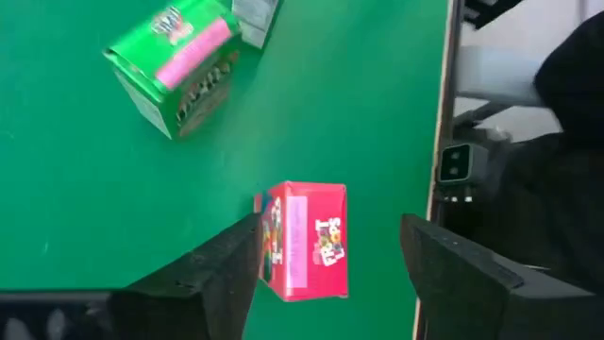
Sideways, where's the green box at (173, 58) compared to the fingertips?
8.5 centimetres to the left
need the TCP aimed at the green box at (173, 58), camera frame up or down?
Up
For alignment with the red-pink box at (300, 207), what lateral step should the arm take?
1.3 centimetres to the left
Tell me whether the jaws would still fall short of the red-pink box at (300, 207) once pushed 13 centimetres along their axis. (yes/no)
No
